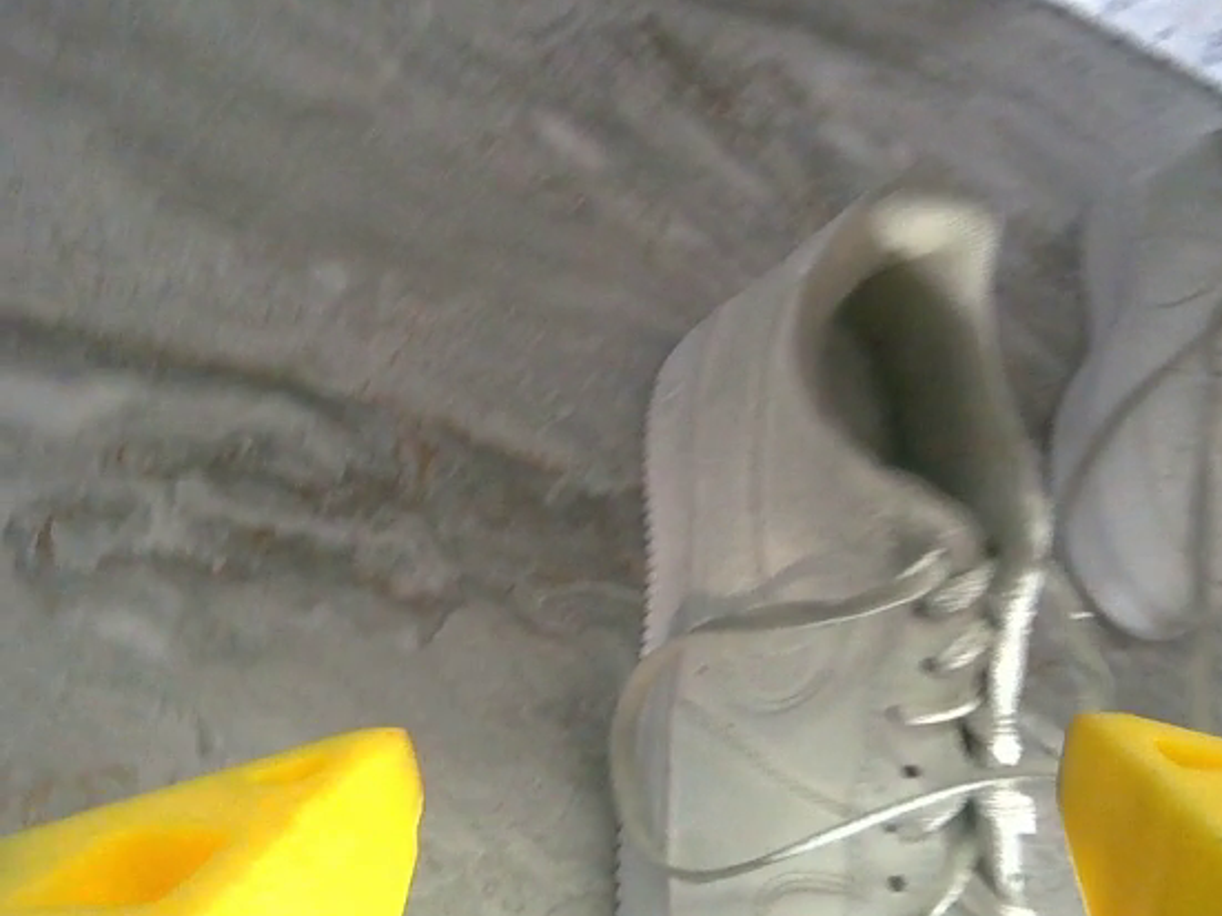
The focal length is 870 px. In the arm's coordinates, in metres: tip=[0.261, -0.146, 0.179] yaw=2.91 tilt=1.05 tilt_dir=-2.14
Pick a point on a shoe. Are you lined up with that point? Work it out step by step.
Shoe: at (1205, 260)
Going straight down, the gripper lands at: (409, 859)
Offset right in the picture ≈ 0.295 m
Offset up in the picture ≈ 0.256 m
Picture right, in the arm's axes = (cos(yaw), sin(yaw)) = (cos(2.91), sin(2.91)) = (-0.973, 0.230)
Picture up, in the arm's axes = (-sin(yaw), cos(yaw)) = (-0.230, -0.973)
Move = offset right × picture right + offset up × picture up = 0.295 × (-0.973, 0.230) + 0.256 × (-0.230, -0.973) = (-0.346, -0.181) m
Goal = tip + move = (0.261, -0.146) + (-0.346, -0.181) = (-0.085, -0.327) m
Length of the move = √((-0.346)² + (-0.181)²) = 0.390 m
Lined up (within 0.02 m)? 0.390 ≥ 0.02, so no
